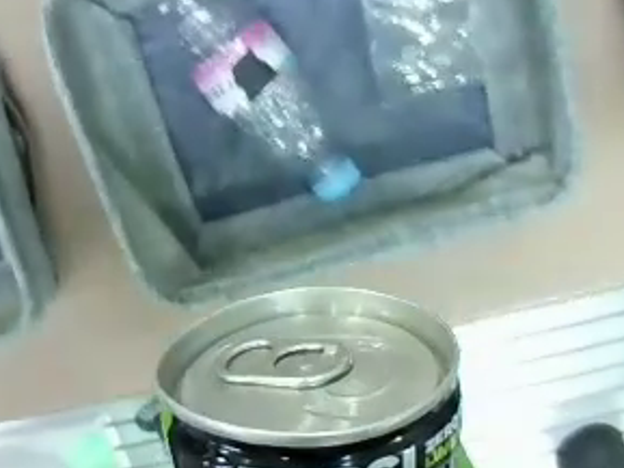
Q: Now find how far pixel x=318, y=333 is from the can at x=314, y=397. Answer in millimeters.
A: about 19mm
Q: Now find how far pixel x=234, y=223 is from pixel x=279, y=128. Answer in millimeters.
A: about 91mm
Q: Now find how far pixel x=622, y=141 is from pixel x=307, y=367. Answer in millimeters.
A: about 472mm
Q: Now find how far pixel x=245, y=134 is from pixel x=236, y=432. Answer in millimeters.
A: about 422mm
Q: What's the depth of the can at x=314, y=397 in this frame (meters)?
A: about 0.117m
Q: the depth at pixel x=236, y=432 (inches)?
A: about 4.3in
